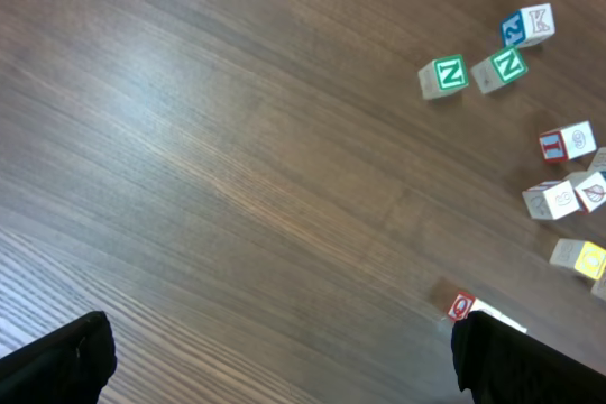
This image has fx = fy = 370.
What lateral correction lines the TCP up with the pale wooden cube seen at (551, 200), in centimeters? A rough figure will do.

Roughly 25 centimeters to the right for the pale wooden cube seen at (551, 200).

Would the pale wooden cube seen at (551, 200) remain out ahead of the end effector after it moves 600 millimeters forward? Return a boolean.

False

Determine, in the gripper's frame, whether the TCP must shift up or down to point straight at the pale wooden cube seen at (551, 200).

In gripper coordinates, the vertical direction toward the pale wooden cube seen at (551, 200) is down.

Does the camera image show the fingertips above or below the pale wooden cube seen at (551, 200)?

The fingertips appear below the pale wooden cube seen at (551, 200) in the camera image.

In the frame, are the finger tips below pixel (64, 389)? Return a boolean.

False.

